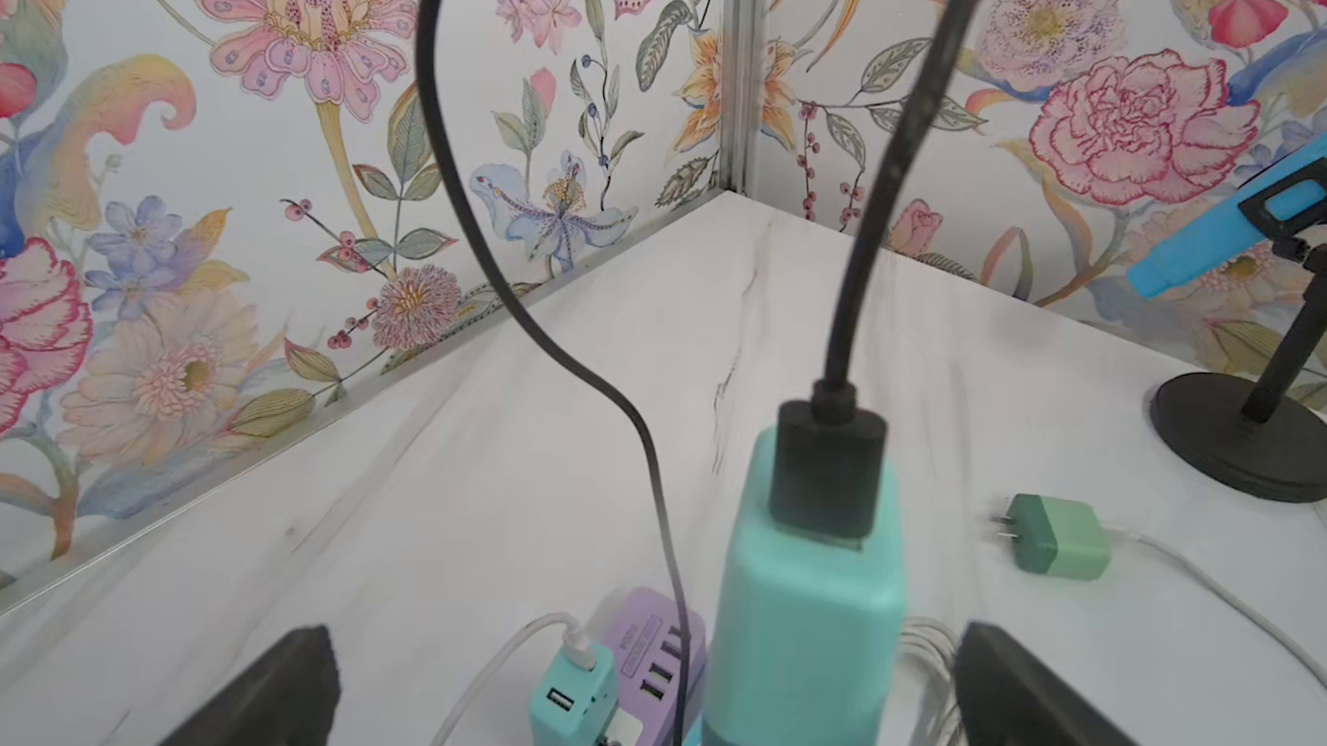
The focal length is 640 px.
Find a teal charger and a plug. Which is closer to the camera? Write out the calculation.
Teal charger: pixel (813, 593), depth ≈ 9.1 cm
Plug: pixel (576, 692), depth ≈ 28.5 cm
Depths: 9.1 < 28.5
Closer: teal charger
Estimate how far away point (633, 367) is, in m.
0.567
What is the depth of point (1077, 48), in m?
0.573
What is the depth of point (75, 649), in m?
0.382
